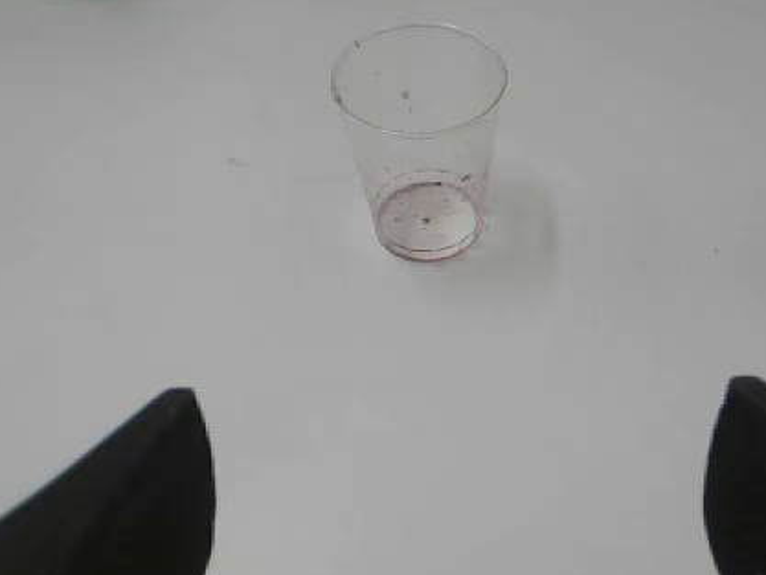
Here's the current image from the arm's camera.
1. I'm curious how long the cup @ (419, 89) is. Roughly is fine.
105 millimeters
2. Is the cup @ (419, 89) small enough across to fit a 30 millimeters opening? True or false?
False
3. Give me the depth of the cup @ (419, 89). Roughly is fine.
417 millimeters
